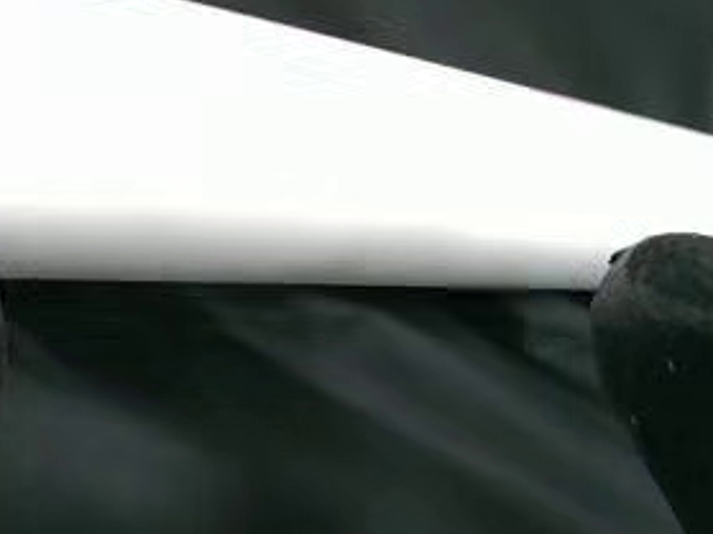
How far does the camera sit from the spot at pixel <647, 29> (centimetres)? About 32.2 centimetres.
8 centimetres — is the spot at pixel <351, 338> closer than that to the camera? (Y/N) N
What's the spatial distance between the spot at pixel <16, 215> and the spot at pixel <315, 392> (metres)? Around 0.067 metres.
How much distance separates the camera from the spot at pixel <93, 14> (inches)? Maybe 4.9 inches.
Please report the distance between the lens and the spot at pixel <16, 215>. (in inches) Around 4.7 inches.
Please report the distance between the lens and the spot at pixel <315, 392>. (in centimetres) 17.0 centimetres.
